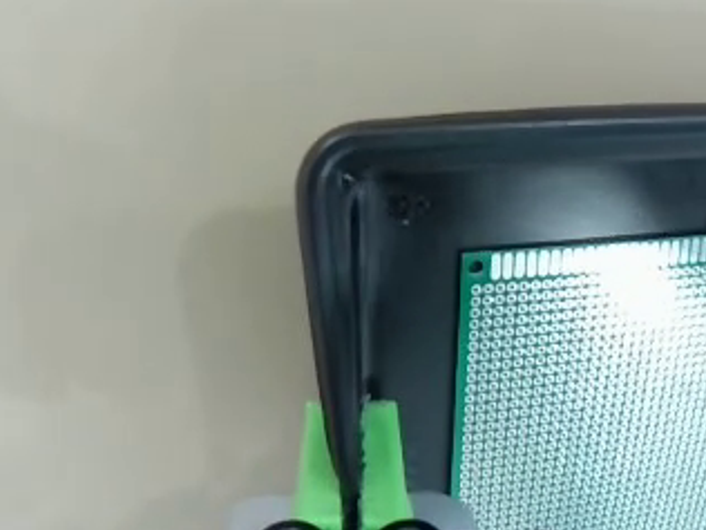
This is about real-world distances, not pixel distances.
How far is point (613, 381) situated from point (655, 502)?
39 mm

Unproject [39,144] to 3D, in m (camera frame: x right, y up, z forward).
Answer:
(-0.060, 0.022, 0.144)

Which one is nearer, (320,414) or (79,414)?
(320,414)

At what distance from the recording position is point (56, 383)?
163 millimetres

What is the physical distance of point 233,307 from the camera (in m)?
0.161

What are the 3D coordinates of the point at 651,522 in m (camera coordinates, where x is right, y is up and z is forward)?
(0.071, -0.063, 0.178)

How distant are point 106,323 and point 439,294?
6.8 cm

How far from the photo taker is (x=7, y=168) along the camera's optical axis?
0.145 metres

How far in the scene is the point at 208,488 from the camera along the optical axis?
176 mm

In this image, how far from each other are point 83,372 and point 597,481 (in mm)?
114

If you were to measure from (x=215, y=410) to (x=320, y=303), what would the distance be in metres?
0.063

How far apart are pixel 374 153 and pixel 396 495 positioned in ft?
0.174

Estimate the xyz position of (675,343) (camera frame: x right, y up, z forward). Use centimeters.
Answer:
(6.7, -1.7, 15.9)

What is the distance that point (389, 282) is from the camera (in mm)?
144

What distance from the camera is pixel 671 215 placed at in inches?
5.83

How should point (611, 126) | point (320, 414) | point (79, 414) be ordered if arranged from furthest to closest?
point (79, 414) → point (320, 414) → point (611, 126)

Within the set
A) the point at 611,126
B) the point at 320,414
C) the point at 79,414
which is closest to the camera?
the point at 611,126

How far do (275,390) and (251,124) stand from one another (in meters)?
0.057

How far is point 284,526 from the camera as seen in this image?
0.113m

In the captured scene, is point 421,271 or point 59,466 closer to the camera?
point 421,271

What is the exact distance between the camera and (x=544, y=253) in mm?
147

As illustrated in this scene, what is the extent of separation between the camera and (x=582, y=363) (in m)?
0.158
